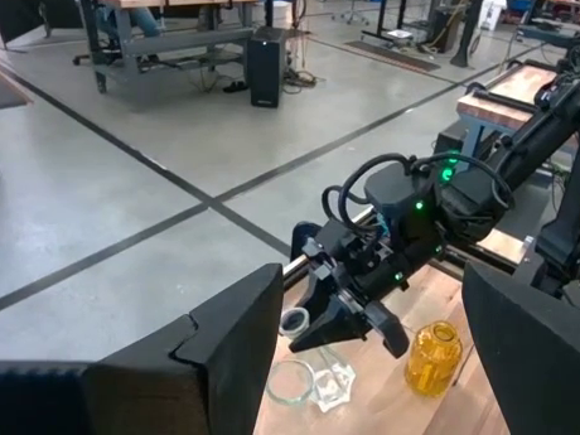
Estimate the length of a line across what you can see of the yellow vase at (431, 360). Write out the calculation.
True span ≈ 9.6 cm
Edge pixels: (418, 391), (448, 324)
Span in the image = √((448 − 418)² + (391 − 324)²) = 73 px
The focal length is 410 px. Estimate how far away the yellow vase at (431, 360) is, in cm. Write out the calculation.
Depth = focal length × true span ÷ span in the image = 410 × 9.6 ÷ 73 = 53.9 cm
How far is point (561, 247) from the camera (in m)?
0.662
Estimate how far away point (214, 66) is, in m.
4.084
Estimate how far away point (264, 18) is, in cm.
467.4
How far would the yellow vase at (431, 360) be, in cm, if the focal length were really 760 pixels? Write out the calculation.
Depth = focal length × true span ÷ span in the image = 760 × 9.6 ÷ 73 = 99.9 cm
